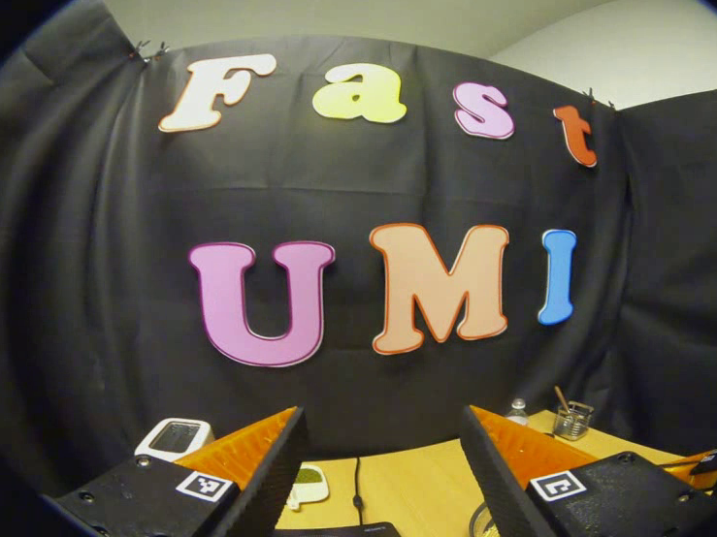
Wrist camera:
> Pick the nearer of the spot at [528, 107] and the spot at [176, 455].
The spot at [176, 455] is the nearer one.
> Pick the nearer of the spot at [259, 473] and the spot at [463, 104].
The spot at [259, 473] is the nearer one.
> How far is it from the spot at [528, 107] over to the spot at [338, 321]? No need to be exact.
It's about 88 cm.
> Work out how far the spot at [338, 321] is from the camera's viewpoint. No need to be exact.
Somewhere near 61 cm.
> In this photo, does the spot at [380, 317] lie less than 40 cm from the point the shot was taken from?
No
> the depth at the spot at [320, 65]? No need to be exact.
It's about 64 cm away.
